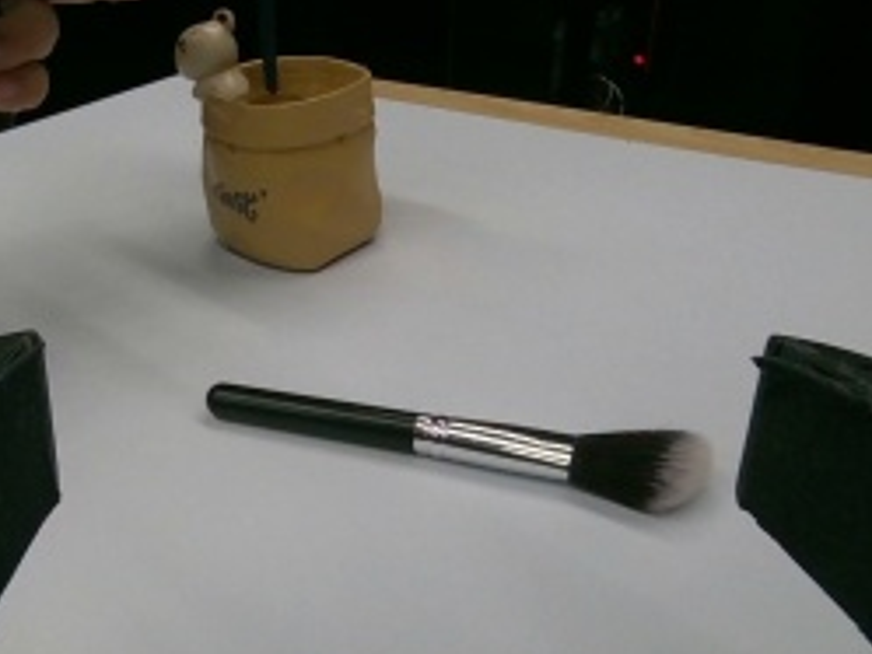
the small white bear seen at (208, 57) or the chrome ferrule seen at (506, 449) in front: chrome ferrule
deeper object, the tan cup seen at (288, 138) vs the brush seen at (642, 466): tan cup
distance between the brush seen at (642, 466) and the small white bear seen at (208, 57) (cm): 23.3
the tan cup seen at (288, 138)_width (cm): 7.4
